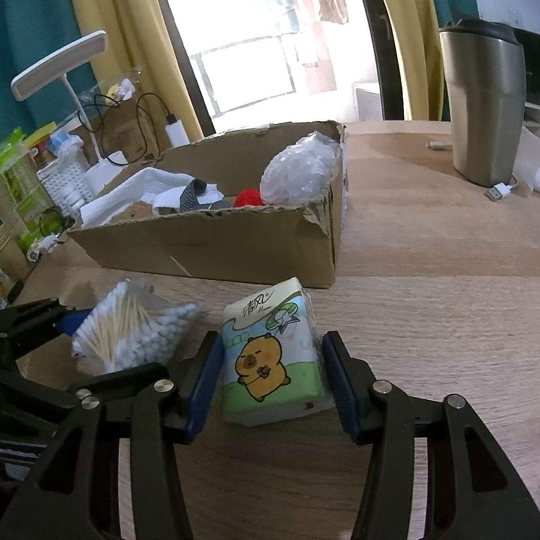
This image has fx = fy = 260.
the small cartoon-printed pack - width (cm): 4.3
the cardboard box at (x=262, y=245) depth (from camera) (cm): 13.8
the small cartoon-printed pack z distance from camera (cm): 10.0
